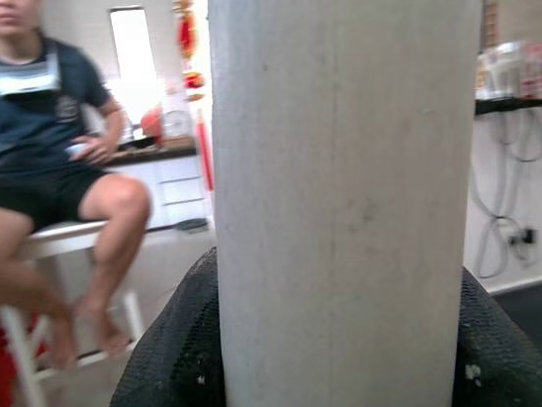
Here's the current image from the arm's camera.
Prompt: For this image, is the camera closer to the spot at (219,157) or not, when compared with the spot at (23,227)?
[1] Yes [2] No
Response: [1] Yes

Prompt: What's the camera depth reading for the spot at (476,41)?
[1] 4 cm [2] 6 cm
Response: [2] 6 cm

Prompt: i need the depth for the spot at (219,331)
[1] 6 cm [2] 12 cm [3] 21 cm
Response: [1] 6 cm

